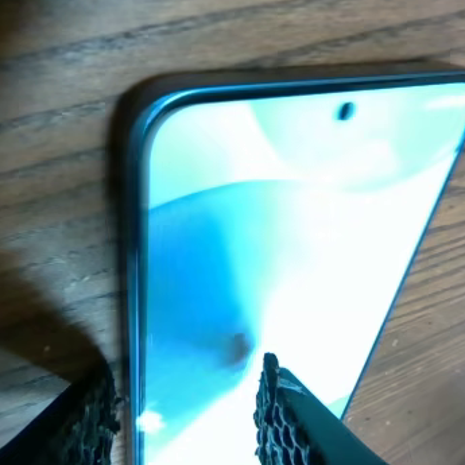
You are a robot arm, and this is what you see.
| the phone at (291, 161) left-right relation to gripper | Right. |
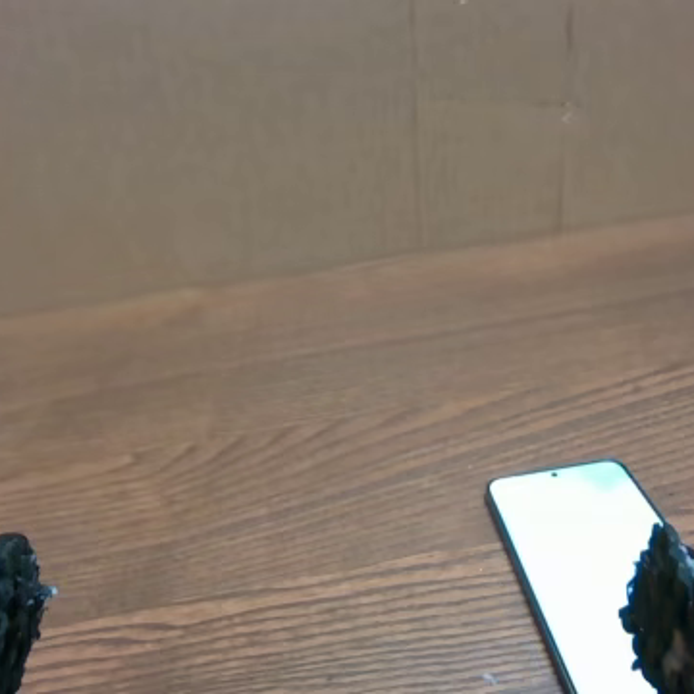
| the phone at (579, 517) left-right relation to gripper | Right. |
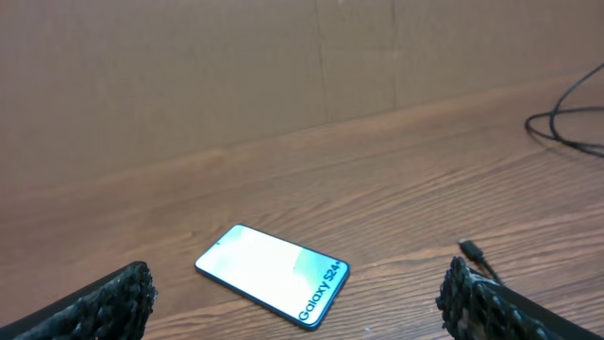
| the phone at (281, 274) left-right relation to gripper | Left. |
